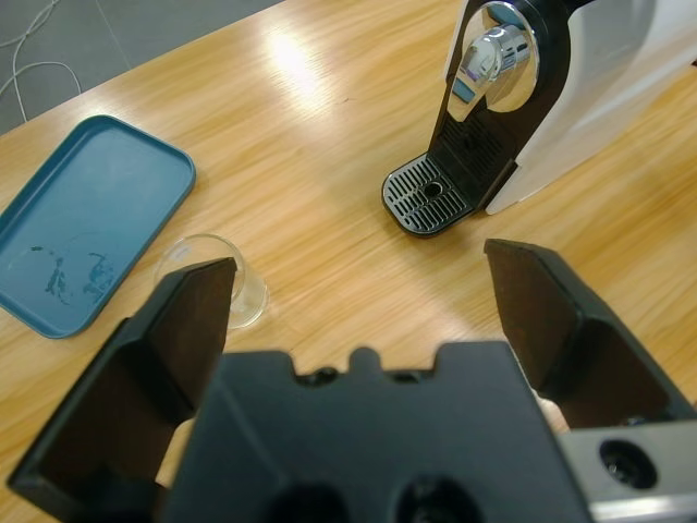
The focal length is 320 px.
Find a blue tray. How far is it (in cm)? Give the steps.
Pixel: (93, 207)
Opposite edges: (13, 313), (147, 134)
Size in the image = √((147 - 13)² + (313 - 134)²) = 224 px
Actual size ≈ 24.3 cm
Distance = focal length · actual size / size in the image = 320 · 24.3 / 224 = 34.7 cm
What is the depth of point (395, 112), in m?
0.399
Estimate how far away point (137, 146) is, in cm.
38.4
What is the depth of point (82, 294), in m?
0.337
